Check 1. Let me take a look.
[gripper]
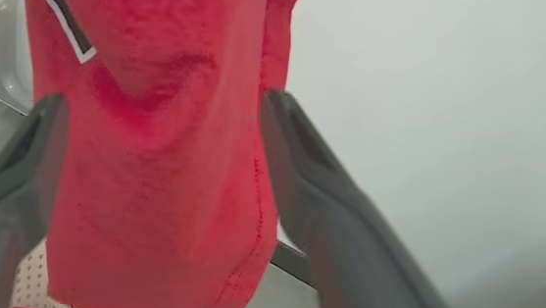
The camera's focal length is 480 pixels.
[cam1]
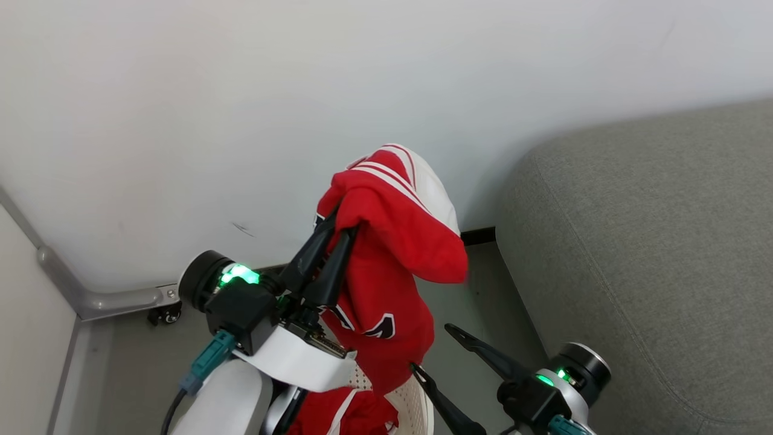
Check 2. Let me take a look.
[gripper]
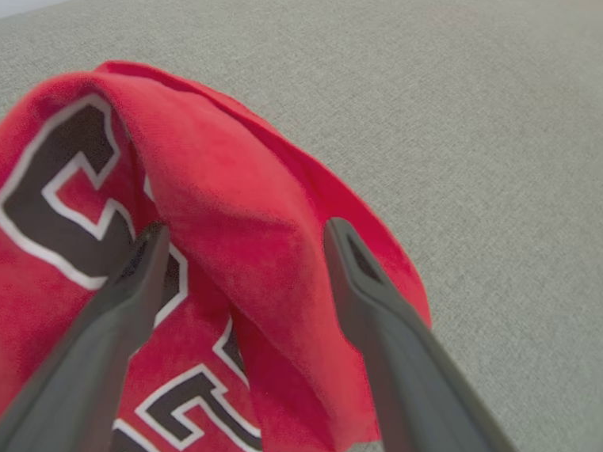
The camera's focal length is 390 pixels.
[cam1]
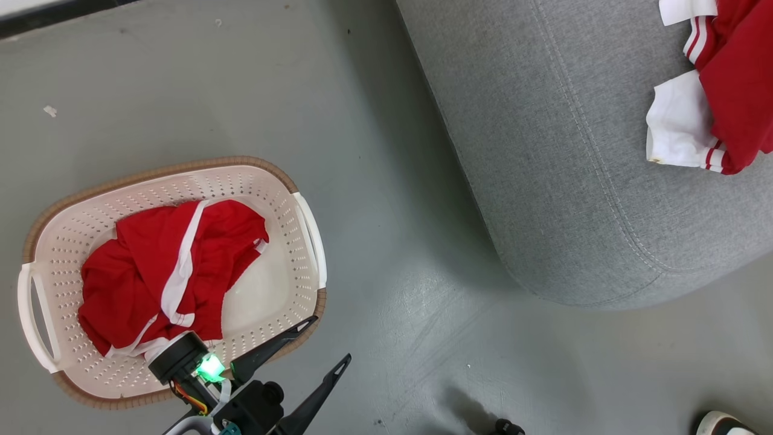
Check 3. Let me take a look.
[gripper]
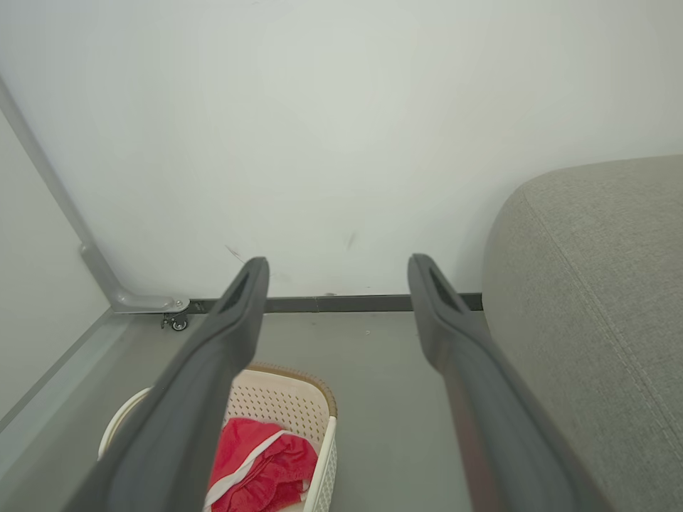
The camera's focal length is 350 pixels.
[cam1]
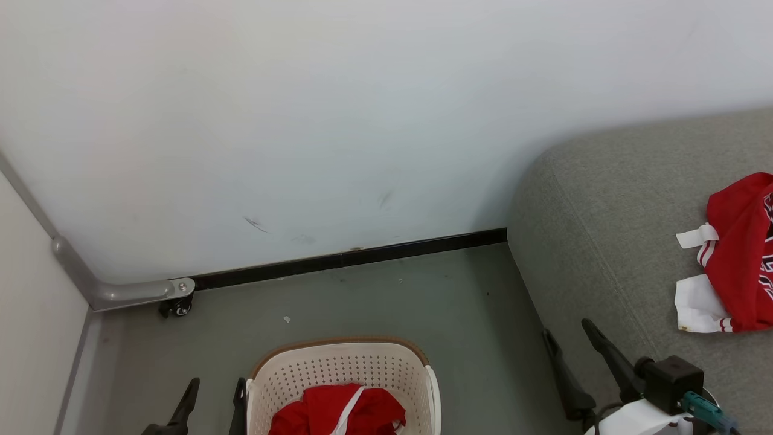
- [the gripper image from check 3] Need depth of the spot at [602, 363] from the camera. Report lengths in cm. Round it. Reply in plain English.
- From where the picture was taken, the spot at [602, 363] is about 27 cm away.
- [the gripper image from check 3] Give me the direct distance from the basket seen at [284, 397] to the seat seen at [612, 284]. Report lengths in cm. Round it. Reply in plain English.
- The real-world distance between the basket seen at [284, 397] and the seat seen at [612, 284] is approximately 43 cm.
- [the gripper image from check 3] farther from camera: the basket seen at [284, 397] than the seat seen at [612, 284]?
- Yes.
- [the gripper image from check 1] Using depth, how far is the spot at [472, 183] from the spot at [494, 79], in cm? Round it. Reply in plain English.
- Taking depth into account, the spot at [472, 183] and the spot at [494, 79] are 13 cm apart.
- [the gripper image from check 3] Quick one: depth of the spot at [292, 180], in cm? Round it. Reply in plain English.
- The camera's distance to the spot at [292, 180] comes out to 63 cm.
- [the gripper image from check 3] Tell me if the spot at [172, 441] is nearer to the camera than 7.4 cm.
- Yes.
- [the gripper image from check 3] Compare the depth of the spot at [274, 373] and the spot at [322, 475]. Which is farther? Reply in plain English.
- Given the spot at [274, 373] and the spot at [322, 475], the farther one from the lens is the spot at [274, 373].
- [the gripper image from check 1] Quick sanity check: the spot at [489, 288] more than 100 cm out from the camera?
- No.
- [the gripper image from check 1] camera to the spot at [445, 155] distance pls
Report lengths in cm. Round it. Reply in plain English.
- Seen from the camera, the spot at [445, 155] lies at a depth of 64 cm.
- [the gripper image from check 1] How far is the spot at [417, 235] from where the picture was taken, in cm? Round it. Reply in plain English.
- Seen from the camera, the spot at [417, 235] lies at a depth of 70 cm.
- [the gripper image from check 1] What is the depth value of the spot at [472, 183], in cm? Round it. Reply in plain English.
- The spot at [472, 183] has a depth from the camera of 64 cm.
